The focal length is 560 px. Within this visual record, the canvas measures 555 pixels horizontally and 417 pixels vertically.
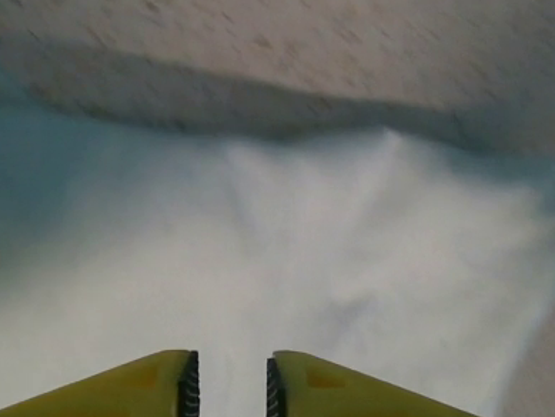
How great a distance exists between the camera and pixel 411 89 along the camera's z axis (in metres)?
0.21

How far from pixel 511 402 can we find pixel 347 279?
7.52 inches

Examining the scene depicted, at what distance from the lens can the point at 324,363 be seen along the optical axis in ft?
0.28

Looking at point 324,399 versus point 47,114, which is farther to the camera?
point 47,114

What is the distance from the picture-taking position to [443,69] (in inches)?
8.81

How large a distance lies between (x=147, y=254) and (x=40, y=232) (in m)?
0.03

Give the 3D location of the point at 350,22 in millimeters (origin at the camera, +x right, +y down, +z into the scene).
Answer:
(24, -62, 185)

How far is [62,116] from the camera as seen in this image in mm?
130

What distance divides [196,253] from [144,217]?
2.2 cm

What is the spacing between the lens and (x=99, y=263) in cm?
14.6

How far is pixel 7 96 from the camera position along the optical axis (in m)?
0.12

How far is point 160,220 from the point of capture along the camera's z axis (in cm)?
15.6

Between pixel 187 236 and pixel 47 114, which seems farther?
pixel 187 236

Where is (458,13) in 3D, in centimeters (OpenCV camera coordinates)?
(7.2, -7.7, 22.3)

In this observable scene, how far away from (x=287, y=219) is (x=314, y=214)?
1.1 centimetres

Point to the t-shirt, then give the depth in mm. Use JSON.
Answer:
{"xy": [338, 247], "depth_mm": 200}

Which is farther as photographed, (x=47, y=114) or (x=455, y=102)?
(x=455, y=102)

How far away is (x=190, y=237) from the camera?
0.16 m
